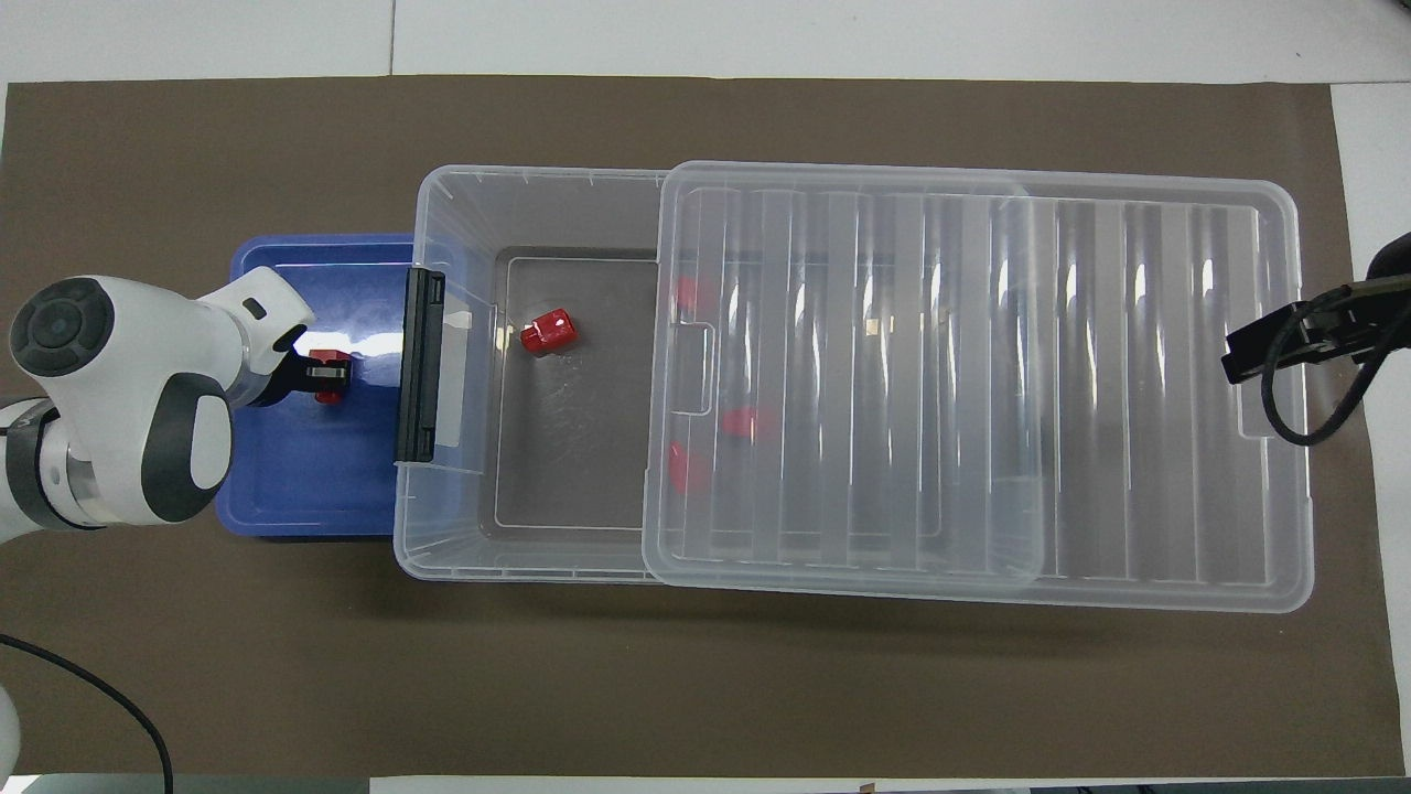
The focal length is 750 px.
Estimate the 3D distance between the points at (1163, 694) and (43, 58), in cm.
149.3
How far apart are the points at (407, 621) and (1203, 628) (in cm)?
87.4
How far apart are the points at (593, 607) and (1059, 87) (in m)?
0.809
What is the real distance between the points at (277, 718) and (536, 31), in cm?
83.3
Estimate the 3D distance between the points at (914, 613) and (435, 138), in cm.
77.5
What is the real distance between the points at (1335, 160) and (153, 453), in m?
1.217
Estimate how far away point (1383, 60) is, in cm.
89.8
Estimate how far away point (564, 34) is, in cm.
91.2
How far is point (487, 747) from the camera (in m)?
0.815
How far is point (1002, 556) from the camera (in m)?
0.668
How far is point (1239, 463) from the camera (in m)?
0.662
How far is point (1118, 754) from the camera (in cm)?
81.3
